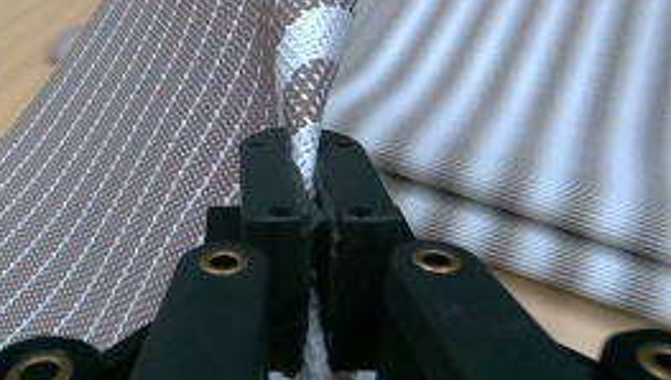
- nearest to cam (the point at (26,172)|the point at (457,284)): the point at (457,284)
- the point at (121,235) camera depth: 21.7cm
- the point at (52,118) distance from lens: 25.0cm
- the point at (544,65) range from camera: 28.4cm
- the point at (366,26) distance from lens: 32.0cm
